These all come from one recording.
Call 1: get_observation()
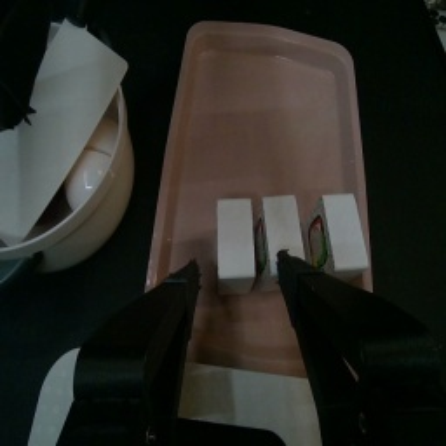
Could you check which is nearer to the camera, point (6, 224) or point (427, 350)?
point (427, 350)
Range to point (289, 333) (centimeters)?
17.5
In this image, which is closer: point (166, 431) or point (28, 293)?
point (166, 431)
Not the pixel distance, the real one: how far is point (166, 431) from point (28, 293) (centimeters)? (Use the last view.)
13.0
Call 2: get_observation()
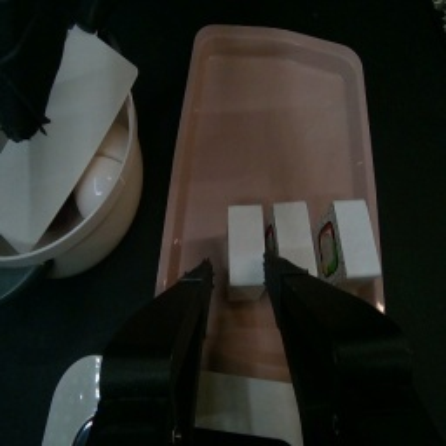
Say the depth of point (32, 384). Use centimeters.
15.8
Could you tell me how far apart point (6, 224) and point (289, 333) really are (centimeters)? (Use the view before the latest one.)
16.8
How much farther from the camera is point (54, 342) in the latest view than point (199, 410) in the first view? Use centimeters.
2.2
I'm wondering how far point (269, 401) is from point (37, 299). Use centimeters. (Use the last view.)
15.0
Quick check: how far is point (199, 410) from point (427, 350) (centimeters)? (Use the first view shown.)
11.0
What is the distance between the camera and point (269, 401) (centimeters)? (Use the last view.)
14.6
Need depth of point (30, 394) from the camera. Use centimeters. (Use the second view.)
15.6
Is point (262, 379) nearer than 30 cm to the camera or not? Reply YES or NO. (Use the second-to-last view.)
YES.
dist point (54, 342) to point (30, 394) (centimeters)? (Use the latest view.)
2.3
